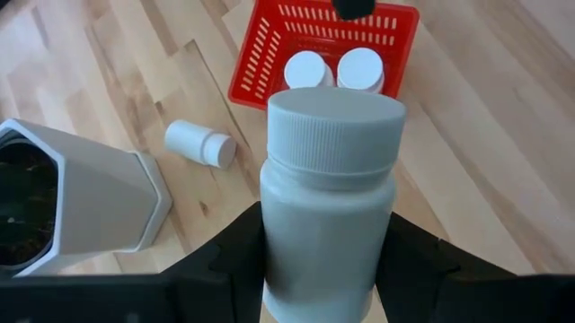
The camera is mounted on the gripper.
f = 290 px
Is the white pill bottle @ (331,187) further back in the scene than the red basket @ (324,45)?
A) Yes B) No
-> B
Estimate the real-world distance between the surface at (70,247) and the red basket @ (324,45).
A) 30.3 centimeters B) 45.6 centimeters C) 20.2 centimeters D) 13.4 centimeters
-> A
Quick one: depth of the surface at (72,145)?
A) 15.9 centimeters B) 70.2 centimeters C) 26.1 centimeters D) 42.8 centimeters
-> C
Camera distance of the surface at (417,193)?
A) 27.7 centimeters B) 8.2 centimeters C) 15.1 centimeters D) 4.5 centimeters
-> A
Pick the farther one: the surface at (70,247) or the surface at (246,77).
A) the surface at (70,247) B) the surface at (246,77)
-> B
From the white pill bottle @ (331,187), how far is the surface at (57,230)?
A) 15.8 centimeters B) 39.1 centimeters C) 24.9 centimeters D) 61.5 centimeters
-> C
Taking depth into account, what's the distance between the surface at (541,259) and the surface at (29,222)?
A) 64.6 centimeters B) 42.3 centimeters
-> B
